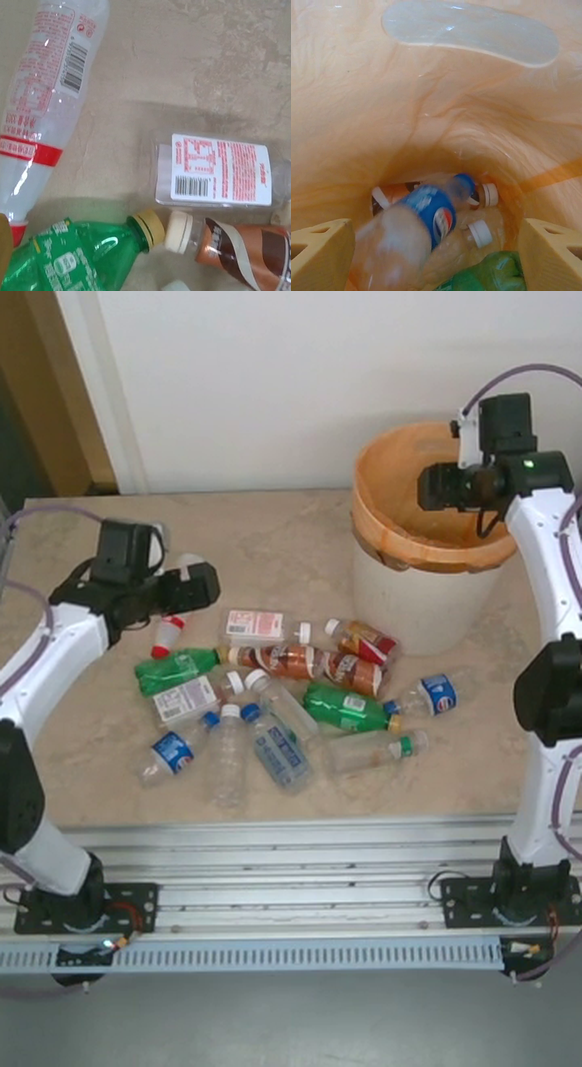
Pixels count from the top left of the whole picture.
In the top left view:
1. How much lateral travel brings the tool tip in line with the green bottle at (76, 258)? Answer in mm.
55mm left
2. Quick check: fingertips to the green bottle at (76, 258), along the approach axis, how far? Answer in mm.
73mm
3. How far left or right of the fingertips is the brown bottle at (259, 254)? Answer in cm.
7.8cm right
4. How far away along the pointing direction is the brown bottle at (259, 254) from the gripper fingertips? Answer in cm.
9.0cm
